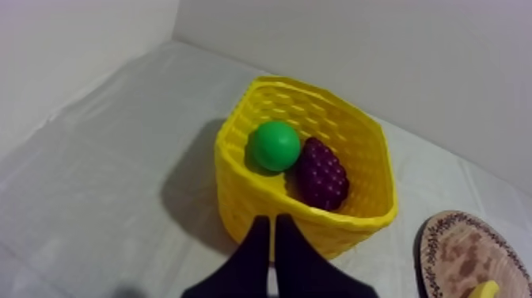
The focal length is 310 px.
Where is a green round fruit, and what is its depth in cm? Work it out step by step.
Location: (274, 144)
Edges: (254, 166), (292, 128)
Size in the image = √((292 - 254)² + (166 - 128)²) = 54 px
Real size ≈ 6.8 cm
Depth = focal length × real size / size in the image = 310 × 6.8 / 54 = 39.0 cm
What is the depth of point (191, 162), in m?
0.39
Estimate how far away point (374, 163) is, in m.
0.35
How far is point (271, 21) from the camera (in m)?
0.62
